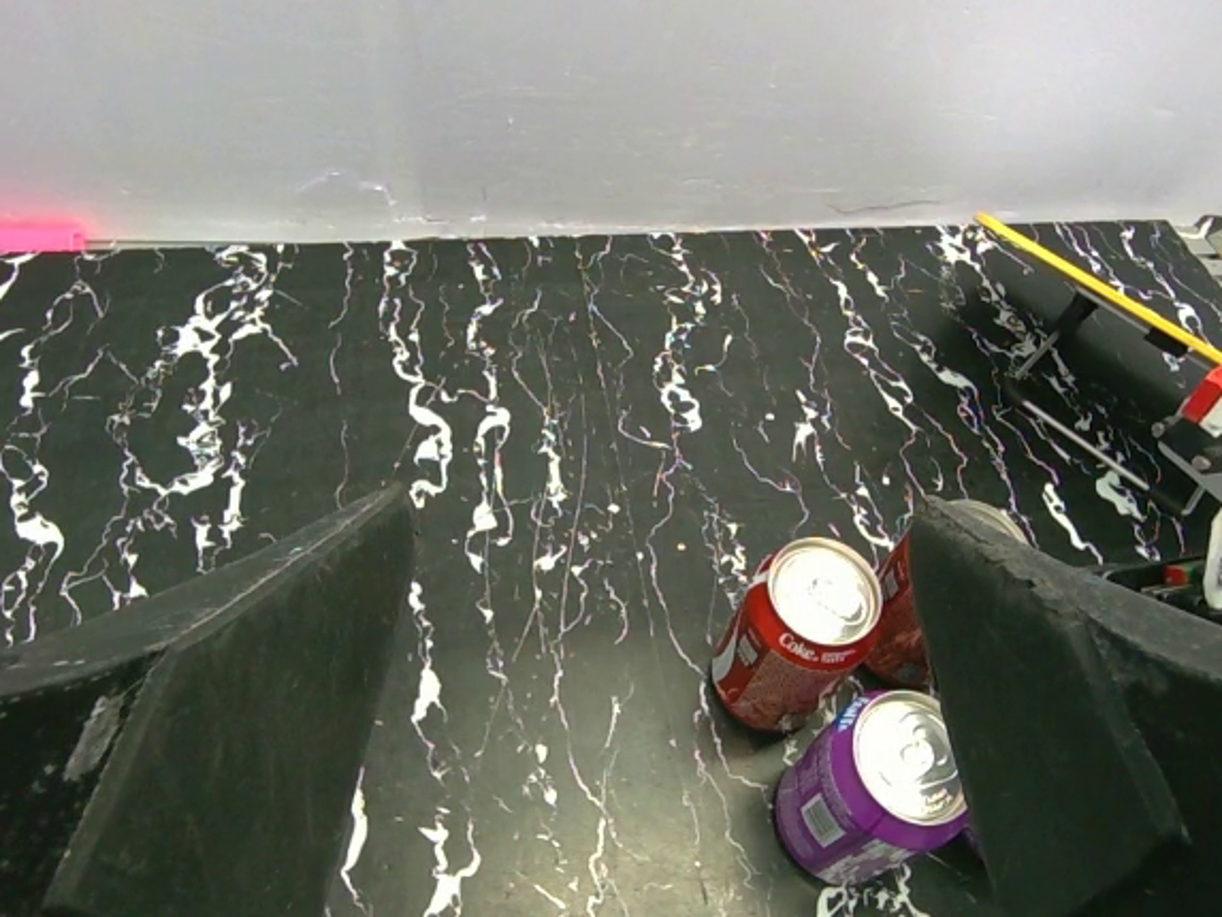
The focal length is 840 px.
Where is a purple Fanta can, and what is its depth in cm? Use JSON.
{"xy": [875, 798], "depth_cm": 32.9}
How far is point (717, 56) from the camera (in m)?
0.60
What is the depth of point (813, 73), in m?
0.62
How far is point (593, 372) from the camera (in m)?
0.59
